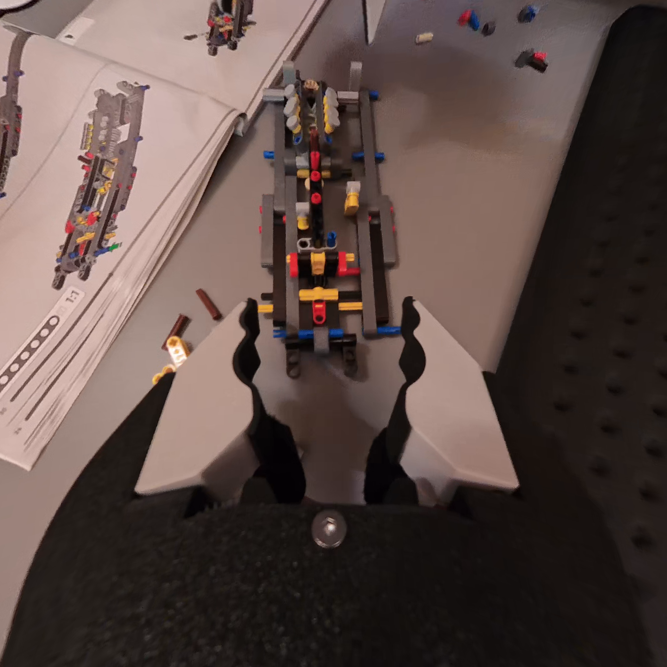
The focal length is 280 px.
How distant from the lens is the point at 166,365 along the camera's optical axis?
170 mm

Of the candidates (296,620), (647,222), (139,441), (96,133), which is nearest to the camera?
(296,620)

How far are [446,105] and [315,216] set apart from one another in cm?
17.1

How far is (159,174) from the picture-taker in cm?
19.6

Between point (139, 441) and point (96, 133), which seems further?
point (96, 133)

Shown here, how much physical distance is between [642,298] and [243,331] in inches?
8.72

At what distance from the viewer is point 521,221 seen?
0.20 metres

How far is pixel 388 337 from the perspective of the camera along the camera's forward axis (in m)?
0.18

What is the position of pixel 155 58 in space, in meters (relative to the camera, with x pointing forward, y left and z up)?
(0.234, 0.149, 0.230)

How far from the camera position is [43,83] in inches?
7.87

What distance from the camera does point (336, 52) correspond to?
246 millimetres

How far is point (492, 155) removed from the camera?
0.22 metres

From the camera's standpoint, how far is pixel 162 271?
18.7 centimetres

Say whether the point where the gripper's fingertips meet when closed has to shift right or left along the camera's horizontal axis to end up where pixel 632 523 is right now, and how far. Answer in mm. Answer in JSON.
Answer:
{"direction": "right", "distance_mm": 140}

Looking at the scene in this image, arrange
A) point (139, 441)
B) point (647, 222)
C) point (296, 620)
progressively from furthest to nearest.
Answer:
point (647, 222)
point (139, 441)
point (296, 620)

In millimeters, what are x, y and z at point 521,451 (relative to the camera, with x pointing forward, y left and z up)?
(67, -45, -28)

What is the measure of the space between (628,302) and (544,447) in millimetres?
158

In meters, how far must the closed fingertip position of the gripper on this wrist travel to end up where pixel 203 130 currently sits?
0.17

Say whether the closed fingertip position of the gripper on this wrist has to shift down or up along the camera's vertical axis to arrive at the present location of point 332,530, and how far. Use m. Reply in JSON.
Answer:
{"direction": "down", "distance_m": 0.051}

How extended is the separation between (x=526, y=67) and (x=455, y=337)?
26.0 centimetres

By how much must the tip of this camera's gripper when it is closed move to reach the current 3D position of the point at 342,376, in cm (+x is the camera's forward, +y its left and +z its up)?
(1.7, -0.6, -4.0)

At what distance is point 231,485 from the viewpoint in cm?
6.6

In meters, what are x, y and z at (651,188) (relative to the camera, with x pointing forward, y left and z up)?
(0.184, -0.209, 0.096)

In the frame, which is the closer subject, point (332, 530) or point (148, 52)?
point (332, 530)

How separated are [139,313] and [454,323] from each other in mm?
202

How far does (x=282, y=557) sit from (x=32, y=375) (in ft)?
0.68

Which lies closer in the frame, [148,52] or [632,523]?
[632,523]
